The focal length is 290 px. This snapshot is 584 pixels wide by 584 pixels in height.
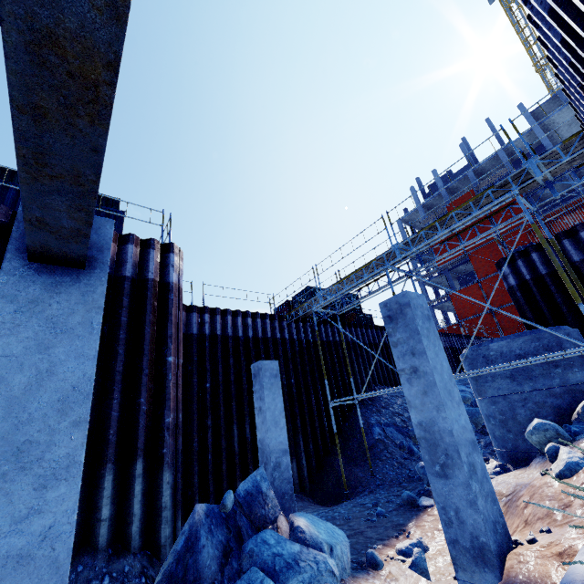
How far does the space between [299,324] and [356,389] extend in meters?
4.76

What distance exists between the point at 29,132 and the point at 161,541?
22.5 ft

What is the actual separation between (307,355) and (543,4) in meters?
13.3

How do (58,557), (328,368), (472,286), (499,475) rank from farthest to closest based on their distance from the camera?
(472,286), (328,368), (499,475), (58,557)

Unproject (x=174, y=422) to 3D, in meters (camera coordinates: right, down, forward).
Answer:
(-2.59, 2.89, 6.44)

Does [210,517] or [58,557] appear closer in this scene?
[58,557]

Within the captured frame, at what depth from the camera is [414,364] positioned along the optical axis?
4785 millimetres

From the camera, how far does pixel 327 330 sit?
16.2 metres

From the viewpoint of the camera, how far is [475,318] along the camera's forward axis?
119 feet

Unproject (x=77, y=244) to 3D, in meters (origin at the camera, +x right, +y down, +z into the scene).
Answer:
(-1.44, -0.32, 1.96)

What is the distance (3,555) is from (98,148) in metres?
2.09

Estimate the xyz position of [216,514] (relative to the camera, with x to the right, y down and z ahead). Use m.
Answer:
(-1.17, 3.45, 4.54)

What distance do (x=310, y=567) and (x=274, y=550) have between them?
508 mm

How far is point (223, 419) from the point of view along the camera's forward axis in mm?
10883

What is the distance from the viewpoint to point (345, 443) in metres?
13.5

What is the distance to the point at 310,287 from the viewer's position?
24625mm

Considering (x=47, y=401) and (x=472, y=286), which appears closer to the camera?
(x=47, y=401)

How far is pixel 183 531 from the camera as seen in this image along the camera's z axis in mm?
4266

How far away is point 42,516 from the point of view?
63.4 inches

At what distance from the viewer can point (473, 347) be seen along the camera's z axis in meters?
9.79

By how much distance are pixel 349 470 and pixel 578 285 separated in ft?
33.1

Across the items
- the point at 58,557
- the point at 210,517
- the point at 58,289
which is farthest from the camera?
the point at 210,517

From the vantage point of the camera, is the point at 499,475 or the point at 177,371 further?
the point at 499,475
